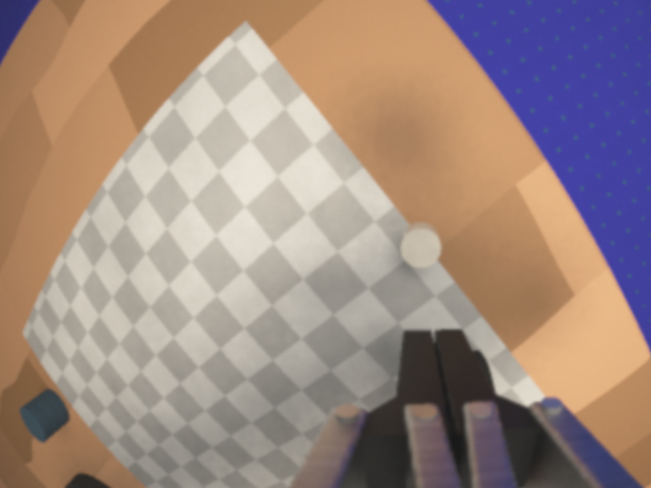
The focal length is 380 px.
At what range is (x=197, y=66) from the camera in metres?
0.16

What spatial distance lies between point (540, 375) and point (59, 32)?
13.12 inches

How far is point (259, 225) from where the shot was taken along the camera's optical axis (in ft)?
0.54

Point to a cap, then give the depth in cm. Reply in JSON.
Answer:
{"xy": [420, 244], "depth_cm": 13.6}

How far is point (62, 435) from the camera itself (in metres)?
0.25

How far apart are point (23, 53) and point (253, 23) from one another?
187 millimetres

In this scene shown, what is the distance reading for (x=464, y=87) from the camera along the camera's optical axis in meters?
0.14

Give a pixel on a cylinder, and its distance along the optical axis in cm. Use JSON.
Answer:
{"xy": [45, 414], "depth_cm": 21.5}

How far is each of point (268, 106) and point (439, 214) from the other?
0.279ft

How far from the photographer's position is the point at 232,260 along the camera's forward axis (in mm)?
172

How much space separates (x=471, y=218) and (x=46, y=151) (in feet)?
0.80

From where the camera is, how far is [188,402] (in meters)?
0.20

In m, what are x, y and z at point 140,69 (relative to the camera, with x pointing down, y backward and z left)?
(-0.085, -0.167, 0.098)

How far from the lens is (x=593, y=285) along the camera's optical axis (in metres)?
0.14

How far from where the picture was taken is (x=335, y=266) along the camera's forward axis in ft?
0.53

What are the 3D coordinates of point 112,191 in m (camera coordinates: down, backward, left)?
(-0.026, -0.182, 0.115)
